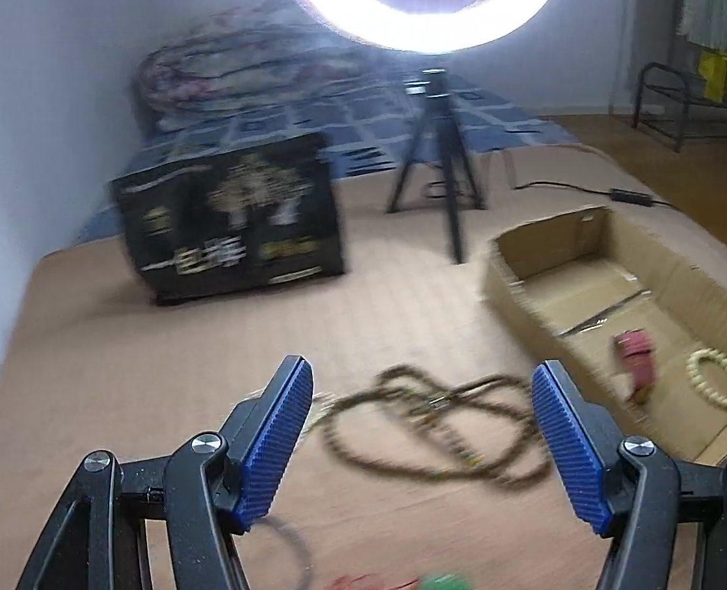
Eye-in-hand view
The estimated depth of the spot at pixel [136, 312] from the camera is 40.7cm.
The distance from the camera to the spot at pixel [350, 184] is 57.3cm.
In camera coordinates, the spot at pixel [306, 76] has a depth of 99.3cm.
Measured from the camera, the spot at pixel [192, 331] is 37.7cm away.
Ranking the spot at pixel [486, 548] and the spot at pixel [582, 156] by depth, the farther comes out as the spot at pixel [582, 156].
